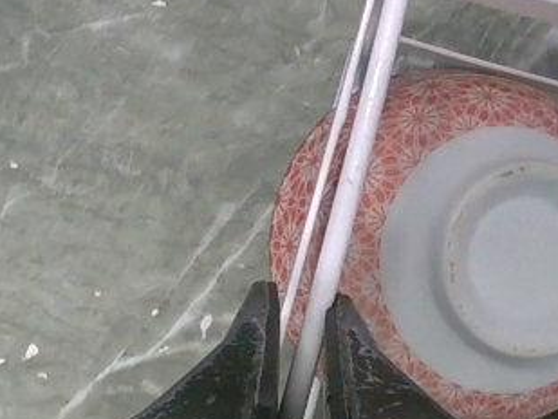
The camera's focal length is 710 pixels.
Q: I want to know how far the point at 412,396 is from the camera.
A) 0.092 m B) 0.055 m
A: A
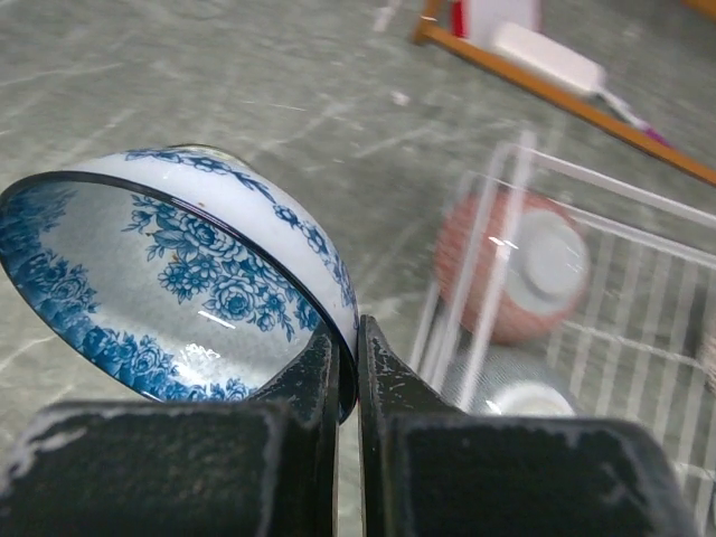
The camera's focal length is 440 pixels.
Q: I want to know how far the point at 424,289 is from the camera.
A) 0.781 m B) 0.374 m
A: B
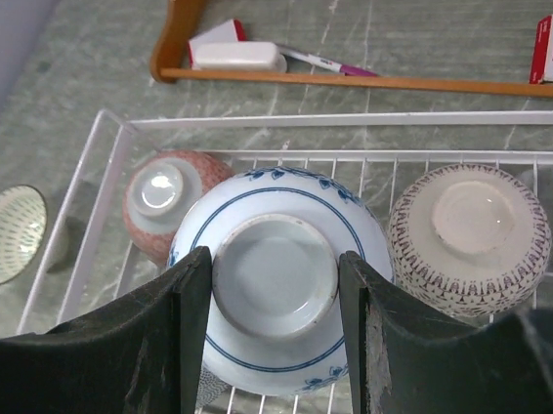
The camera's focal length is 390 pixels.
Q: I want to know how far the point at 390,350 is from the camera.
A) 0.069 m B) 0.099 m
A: A
